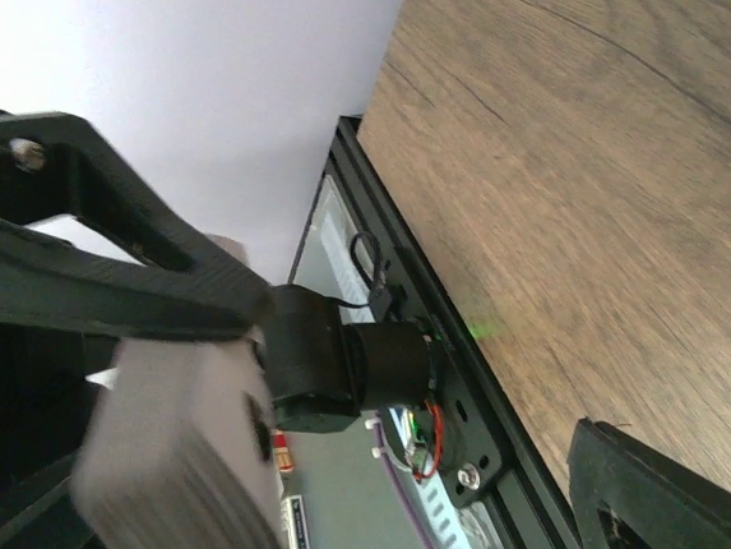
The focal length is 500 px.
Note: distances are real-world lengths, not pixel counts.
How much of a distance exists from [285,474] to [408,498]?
321 mm

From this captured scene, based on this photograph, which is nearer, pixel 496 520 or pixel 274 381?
pixel 274 381

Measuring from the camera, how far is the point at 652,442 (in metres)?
0.22

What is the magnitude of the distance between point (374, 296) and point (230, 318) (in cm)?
35.0

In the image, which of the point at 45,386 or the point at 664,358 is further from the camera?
the point at 664,358

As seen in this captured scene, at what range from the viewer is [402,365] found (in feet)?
1.11

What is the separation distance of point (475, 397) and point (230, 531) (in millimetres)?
274

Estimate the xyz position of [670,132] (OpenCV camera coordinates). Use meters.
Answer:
(0.132, -0.061, 0.215)

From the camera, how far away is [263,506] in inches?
2.76

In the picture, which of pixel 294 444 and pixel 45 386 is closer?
pixel 45 386

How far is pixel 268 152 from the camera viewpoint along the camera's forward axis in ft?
1.83

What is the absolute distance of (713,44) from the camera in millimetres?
200

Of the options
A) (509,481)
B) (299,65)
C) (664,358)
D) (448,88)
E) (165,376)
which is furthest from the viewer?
(299,65)

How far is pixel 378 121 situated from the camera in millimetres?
466

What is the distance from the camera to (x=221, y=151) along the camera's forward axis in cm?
53.9

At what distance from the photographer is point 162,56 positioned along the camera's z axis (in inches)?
17.73

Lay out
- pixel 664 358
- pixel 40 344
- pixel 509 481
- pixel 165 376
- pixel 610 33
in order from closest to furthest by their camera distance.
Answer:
pixel 165 376
pixel 40 344
pixel 664 358
pixel 610 33
pixel 509 481

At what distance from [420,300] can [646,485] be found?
307 millimetres

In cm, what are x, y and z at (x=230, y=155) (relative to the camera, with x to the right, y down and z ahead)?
(-14.9, -13.2, 54.5)

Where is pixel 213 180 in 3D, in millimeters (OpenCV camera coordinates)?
(-173, -107, 563)

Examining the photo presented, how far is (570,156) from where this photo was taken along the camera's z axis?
0.26 meters

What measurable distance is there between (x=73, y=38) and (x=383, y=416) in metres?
0.42
